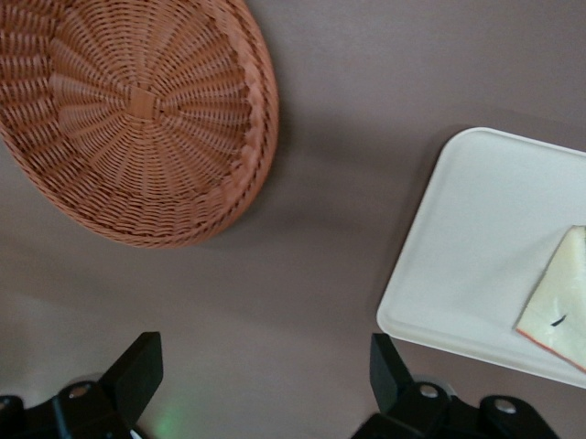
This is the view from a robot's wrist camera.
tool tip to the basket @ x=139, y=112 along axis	23.4 centimeters
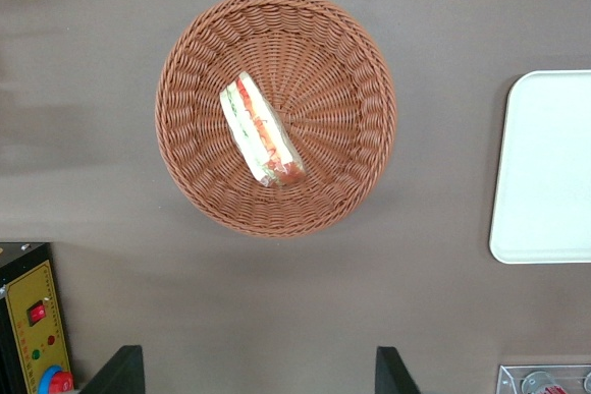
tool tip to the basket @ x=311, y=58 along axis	37.5 centimeters
